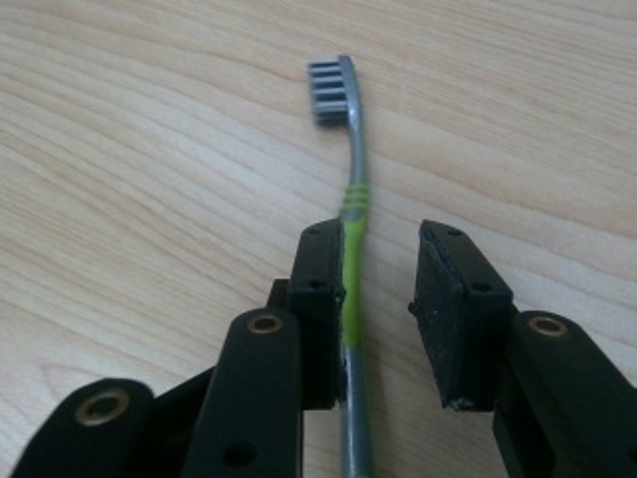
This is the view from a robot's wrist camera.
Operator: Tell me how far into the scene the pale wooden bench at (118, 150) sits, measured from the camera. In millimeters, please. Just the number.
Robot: 161
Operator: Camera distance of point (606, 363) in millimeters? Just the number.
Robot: 59
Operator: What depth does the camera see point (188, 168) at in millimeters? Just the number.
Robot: 155
